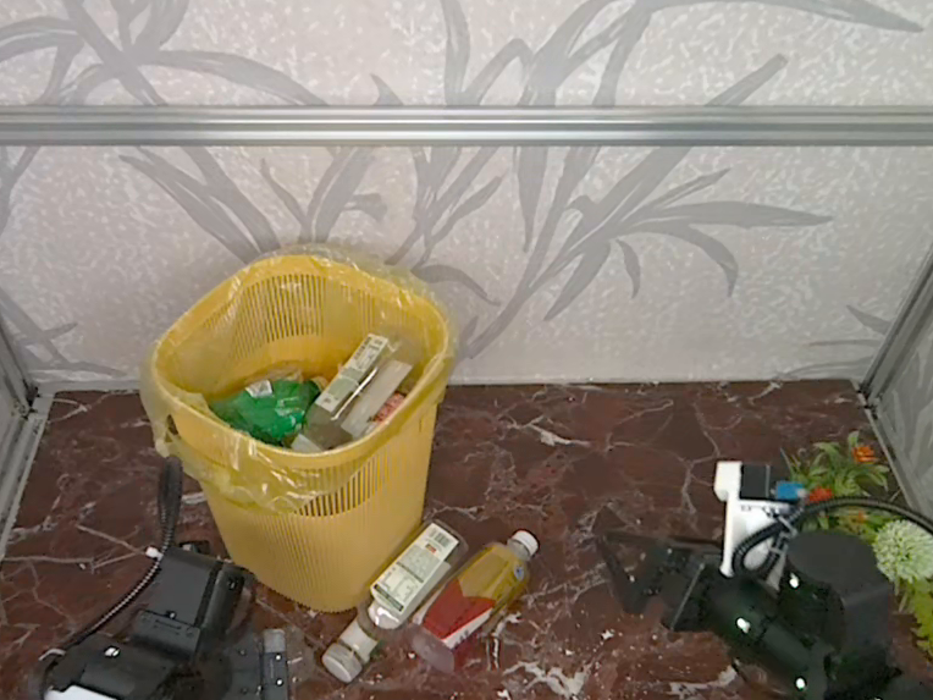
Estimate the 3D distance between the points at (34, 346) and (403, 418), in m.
0.648
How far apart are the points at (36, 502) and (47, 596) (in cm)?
14.7
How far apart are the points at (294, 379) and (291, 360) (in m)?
0.045
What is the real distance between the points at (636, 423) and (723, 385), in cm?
14.7
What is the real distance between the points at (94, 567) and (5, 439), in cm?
31.0
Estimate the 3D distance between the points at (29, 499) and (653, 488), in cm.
77.7
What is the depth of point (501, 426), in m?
1.190
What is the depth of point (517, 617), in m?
1.006
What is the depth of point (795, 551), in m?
0.618
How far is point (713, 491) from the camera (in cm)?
72.1
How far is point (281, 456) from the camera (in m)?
0.773
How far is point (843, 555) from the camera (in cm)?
61.1
